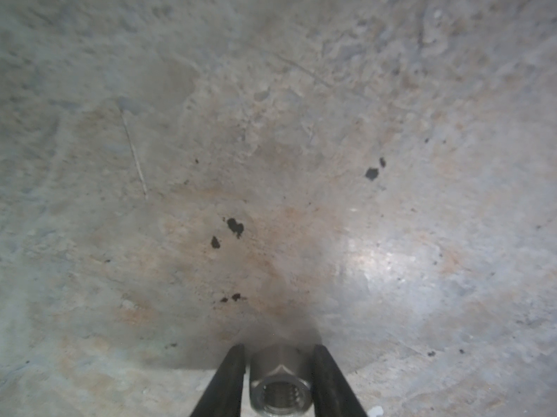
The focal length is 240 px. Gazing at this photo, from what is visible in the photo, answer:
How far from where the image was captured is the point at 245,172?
0.075 m

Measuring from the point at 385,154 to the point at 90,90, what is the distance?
0.286 ft

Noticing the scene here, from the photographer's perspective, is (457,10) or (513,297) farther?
(513,297)

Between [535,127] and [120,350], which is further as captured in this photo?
[120,350]

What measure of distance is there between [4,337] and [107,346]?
4.2cm

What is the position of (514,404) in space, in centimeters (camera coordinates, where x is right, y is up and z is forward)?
(11.0, -8.5, 10.6)

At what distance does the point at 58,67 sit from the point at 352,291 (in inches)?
4.37

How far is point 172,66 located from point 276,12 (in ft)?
0.100

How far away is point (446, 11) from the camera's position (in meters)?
0.064

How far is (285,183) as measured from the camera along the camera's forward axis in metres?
0.076

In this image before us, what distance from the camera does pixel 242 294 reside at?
0.287 feet

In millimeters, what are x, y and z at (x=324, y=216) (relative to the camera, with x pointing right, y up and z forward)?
(15, -3, 79)

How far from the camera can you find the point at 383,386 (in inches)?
4.01

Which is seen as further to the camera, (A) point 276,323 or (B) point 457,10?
(A) point 276,323

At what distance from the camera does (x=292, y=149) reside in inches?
2.87

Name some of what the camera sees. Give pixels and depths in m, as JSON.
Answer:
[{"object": "hex nut", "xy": [279, 384], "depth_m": 0.088}, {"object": "table", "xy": [278, 143], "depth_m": 0.072}]

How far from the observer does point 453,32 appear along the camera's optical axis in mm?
65

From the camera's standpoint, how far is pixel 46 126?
0.229ft
